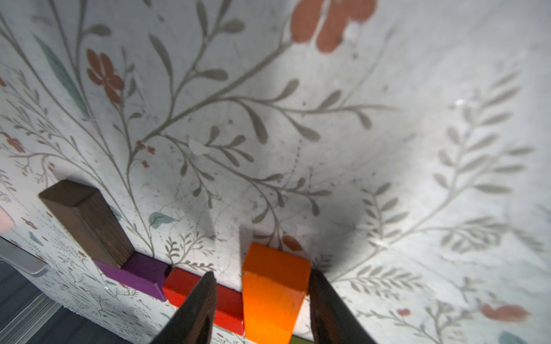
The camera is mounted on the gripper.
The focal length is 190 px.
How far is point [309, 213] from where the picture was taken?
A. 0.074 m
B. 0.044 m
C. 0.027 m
A
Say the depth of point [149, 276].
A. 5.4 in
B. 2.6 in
A
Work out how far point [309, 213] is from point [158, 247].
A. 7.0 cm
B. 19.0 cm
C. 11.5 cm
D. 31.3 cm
C
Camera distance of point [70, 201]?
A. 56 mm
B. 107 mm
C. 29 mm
B
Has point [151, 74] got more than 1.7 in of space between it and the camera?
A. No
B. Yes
B
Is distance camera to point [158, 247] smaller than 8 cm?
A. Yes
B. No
B
